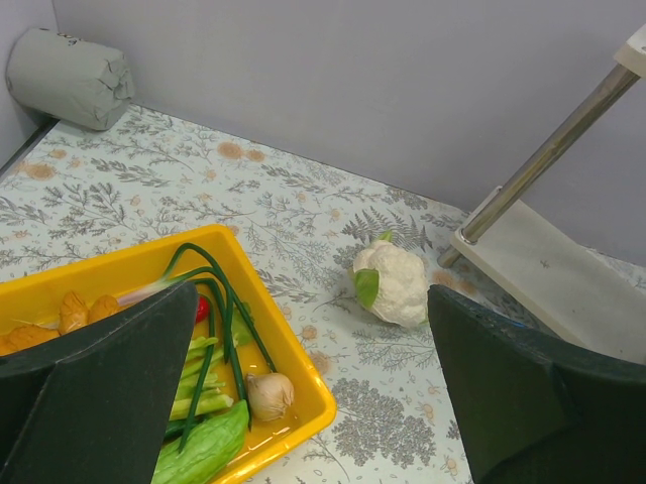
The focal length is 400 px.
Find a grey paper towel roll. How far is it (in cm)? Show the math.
Position in the image: (64, 76)
Endpoints: (57, 117), (83, 42)
Size in the image = √((83 − 57)² + (117 − 42)²) = 79 px
Physical size ≈ 10.5 cm
Depth = focal length × physical size / size in the image = 400 × 10.5 / 79 = 53.2 cm
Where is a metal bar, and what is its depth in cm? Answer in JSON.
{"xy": [620, 80], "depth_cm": 37.4}
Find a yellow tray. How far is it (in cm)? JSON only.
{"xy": [30, 297], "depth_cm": 35.7}
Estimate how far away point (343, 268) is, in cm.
55.0
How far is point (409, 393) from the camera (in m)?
0.466
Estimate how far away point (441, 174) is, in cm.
68.5
